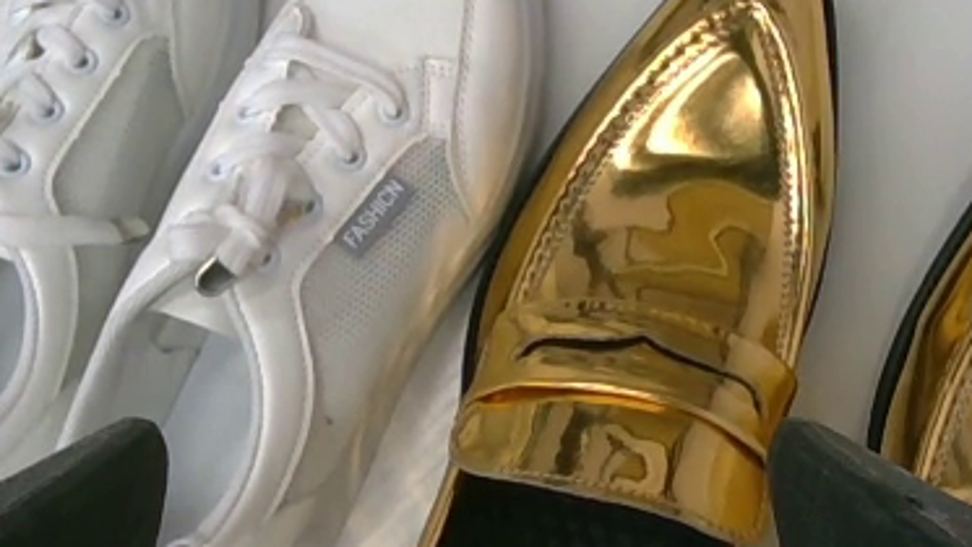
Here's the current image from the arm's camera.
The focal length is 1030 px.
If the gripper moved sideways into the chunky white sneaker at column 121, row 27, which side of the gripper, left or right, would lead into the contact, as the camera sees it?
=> Left
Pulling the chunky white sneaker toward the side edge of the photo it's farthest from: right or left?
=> Right
